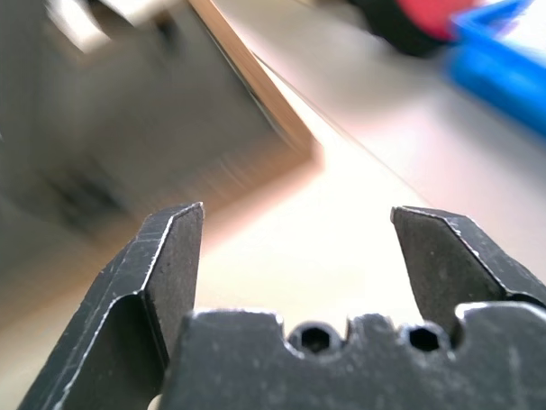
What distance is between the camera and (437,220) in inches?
3.07

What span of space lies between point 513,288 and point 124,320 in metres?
0.064

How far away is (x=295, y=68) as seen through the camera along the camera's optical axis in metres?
0.385

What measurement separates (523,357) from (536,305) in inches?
0.62

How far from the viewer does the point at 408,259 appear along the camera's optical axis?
94 millimetres

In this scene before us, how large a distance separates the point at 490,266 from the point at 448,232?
0.040 feet

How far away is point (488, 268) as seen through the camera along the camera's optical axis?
0.062 meters

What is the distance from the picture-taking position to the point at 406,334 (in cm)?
5.3

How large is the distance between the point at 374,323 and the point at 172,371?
0.031m

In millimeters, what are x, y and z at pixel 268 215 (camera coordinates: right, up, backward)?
(-3, -7, -240)

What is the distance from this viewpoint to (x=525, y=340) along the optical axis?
1.87 inches

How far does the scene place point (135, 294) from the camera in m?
0.058

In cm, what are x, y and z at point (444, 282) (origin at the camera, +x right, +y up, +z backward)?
(3.6, -1.6, -7.5)

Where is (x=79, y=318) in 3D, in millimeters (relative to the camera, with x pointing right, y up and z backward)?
(-31, -18, -56)

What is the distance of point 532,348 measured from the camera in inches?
1.82

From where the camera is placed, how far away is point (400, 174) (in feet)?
0.971

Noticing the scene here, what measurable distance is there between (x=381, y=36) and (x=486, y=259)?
362 millimetres
